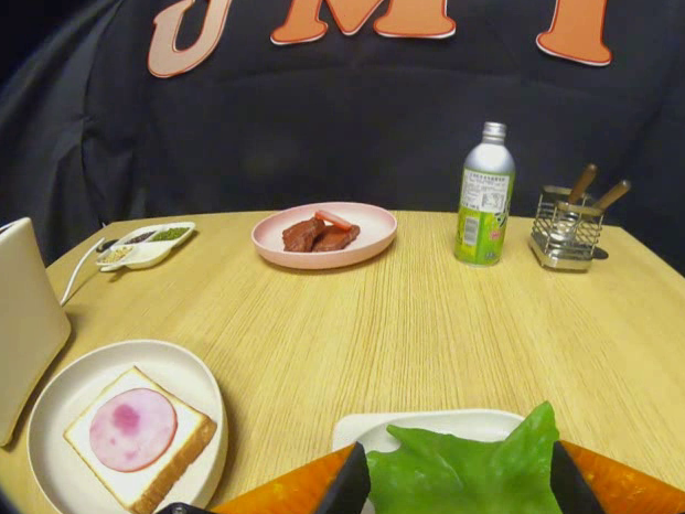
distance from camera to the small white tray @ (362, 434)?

About 19.3 centimeters.

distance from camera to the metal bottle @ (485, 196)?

About 38.9 centimeters.

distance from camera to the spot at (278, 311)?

About 36.7 centimeters.

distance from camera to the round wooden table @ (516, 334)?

About 29.2 centimeters.

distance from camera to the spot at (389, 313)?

About 34.6 centimeters.

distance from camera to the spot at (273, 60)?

About 66.8 centimeters.

